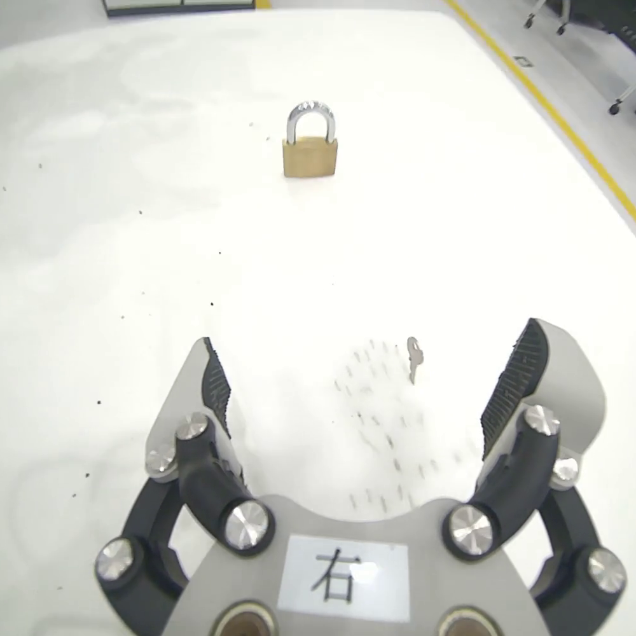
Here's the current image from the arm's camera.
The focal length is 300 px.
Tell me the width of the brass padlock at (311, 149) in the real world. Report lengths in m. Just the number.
0.043
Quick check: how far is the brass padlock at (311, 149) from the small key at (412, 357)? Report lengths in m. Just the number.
0.184
